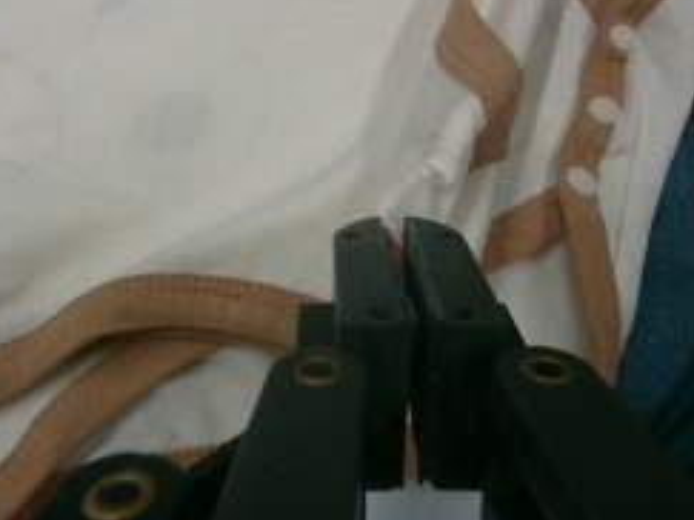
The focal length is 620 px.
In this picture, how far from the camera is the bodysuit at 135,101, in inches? 6.8
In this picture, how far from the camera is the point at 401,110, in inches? 6.7
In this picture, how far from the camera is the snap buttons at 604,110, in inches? 6.8
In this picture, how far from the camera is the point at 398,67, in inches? 7.1
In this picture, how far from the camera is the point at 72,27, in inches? 7.2
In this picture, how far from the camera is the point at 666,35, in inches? 7.0
